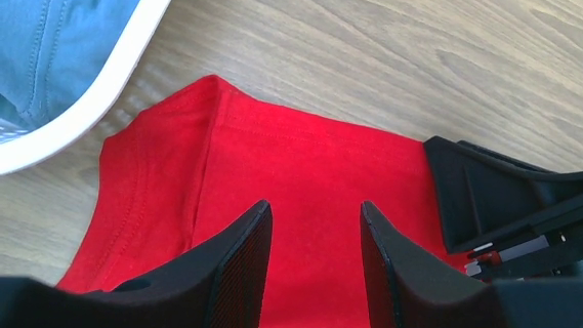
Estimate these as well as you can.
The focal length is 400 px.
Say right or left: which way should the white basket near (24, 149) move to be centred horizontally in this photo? right
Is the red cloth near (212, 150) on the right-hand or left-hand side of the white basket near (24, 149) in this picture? right
